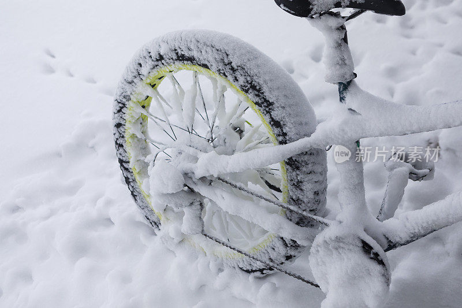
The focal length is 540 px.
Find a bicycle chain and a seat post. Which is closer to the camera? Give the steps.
Bicycle chain: at (262, 262), depth ≈ 133.6 cm
Seat post: at (335, 51), depth ≈ 106.7 cm
Compare the depths: 106.7 < 133.6
Closer: seat post
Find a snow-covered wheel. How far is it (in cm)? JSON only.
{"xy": [223, 124], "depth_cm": 141.8}
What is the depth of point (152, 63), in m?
1.319
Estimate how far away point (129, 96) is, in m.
1.406
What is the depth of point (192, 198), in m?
1.319
